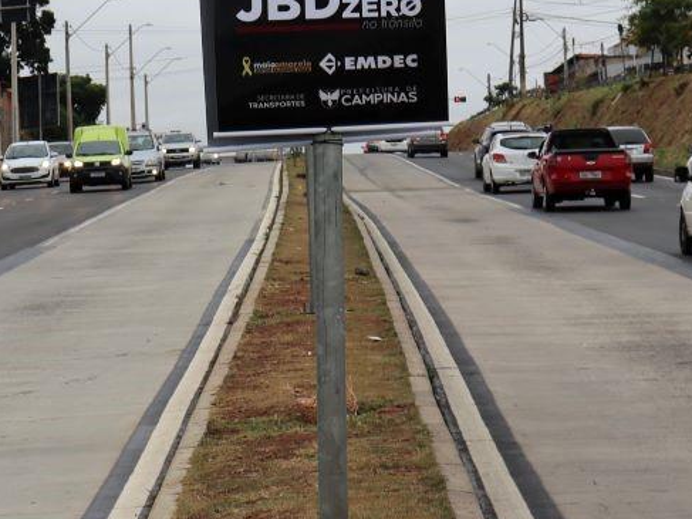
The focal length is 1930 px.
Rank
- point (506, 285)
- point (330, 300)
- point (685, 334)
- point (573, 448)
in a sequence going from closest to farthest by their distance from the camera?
point (330, 300) → point (573, 448) → point (685, 334) → point (506, 285)

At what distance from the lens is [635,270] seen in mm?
24126

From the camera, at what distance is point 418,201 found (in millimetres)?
47107

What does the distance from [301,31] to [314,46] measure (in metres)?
0.07

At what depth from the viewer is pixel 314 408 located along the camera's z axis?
502 inches

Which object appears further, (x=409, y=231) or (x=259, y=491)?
(x=409, y=231)

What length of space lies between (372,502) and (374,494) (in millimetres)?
220

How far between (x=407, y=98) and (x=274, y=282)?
15.7m

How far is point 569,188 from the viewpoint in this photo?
1548 inches

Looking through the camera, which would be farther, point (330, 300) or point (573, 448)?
point (573, 448)

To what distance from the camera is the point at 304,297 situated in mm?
20899

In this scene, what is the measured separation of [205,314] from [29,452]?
8024 millimetres

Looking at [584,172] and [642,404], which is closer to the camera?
[642,404]

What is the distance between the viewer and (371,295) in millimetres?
20860

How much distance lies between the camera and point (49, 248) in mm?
31002

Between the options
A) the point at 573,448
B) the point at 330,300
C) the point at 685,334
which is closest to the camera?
the point at 330,300

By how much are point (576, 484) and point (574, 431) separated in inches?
69.4

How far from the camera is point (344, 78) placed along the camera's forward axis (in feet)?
24.7

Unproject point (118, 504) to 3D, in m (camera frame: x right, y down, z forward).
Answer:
(-1.14, 1.22, 9.69)

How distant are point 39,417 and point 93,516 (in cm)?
355

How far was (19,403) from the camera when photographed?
45.5 ft

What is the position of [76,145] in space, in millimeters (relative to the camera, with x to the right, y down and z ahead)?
(-8204, -3451, 58402)

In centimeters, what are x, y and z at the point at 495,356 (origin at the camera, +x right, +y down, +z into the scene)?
(122, 79, 1589)
